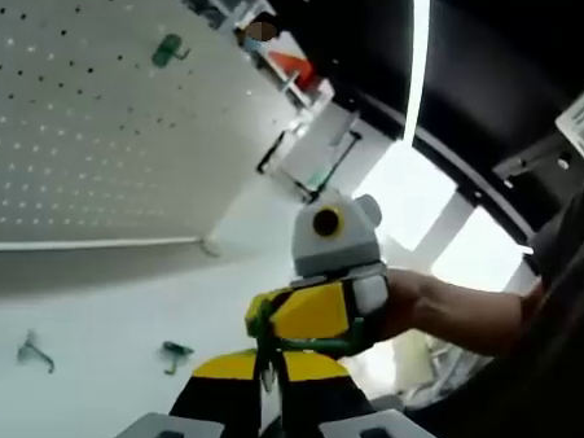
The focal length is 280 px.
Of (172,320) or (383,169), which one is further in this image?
(383,169)

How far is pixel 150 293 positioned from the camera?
378 millimetres

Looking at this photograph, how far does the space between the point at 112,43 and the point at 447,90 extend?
3.644m

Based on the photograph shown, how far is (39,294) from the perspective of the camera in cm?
21.9

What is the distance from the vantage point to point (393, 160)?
202.31 inches

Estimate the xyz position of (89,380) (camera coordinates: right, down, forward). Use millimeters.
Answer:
(-209, 174, 195)

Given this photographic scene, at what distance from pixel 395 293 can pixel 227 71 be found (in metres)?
0.362

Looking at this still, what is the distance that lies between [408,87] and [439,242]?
9.568ft

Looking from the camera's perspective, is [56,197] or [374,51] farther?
[374,51]

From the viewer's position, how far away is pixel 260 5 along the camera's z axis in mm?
2269

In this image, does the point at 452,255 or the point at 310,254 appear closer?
the point at 310,254

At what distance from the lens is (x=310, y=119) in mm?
5005

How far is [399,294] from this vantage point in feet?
0.771

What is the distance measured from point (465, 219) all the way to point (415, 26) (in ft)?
12.989

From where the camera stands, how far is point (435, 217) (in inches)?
189.52

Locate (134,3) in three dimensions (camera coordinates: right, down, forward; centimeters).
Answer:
(-15.5, -22.5, 18.2)

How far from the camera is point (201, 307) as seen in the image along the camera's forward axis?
43.4 cm
